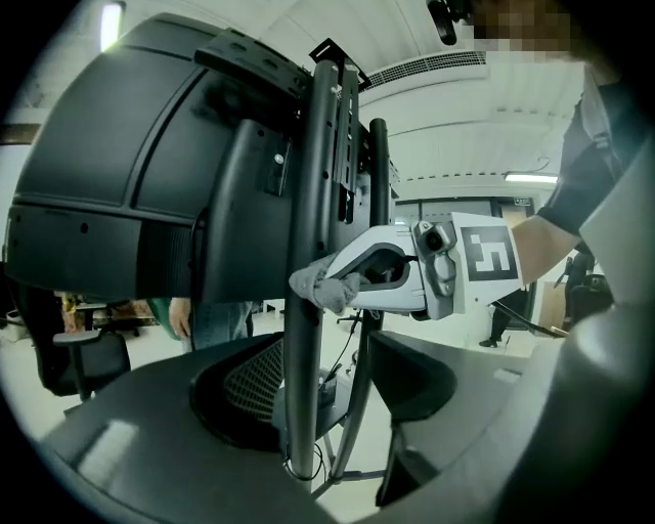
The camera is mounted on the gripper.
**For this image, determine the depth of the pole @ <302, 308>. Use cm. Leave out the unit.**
17.3

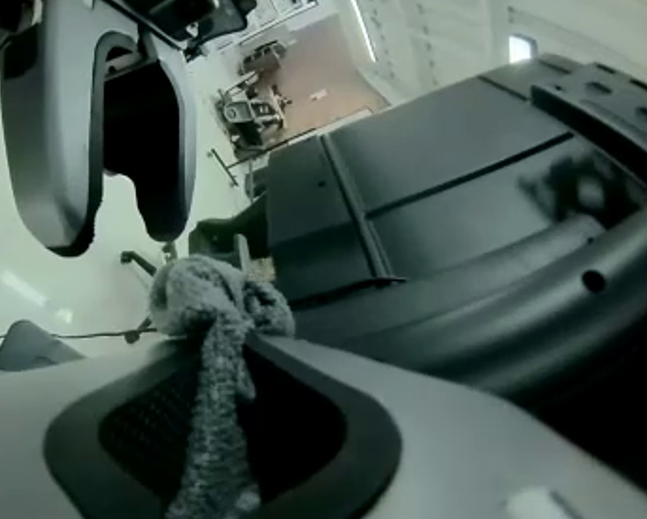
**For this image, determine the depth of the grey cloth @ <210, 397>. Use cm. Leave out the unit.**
8.3

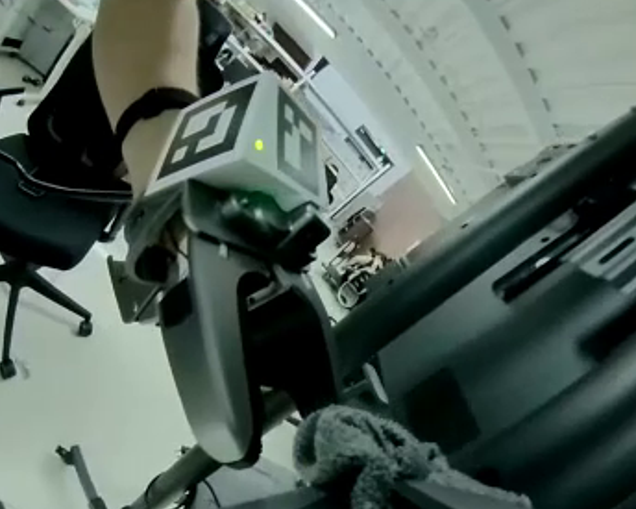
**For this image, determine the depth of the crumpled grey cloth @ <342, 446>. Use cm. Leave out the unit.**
8.1

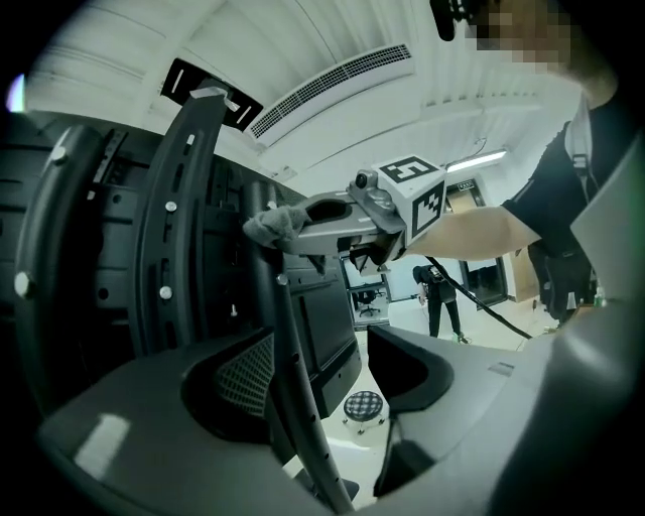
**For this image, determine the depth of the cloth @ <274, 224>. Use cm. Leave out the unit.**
12.4

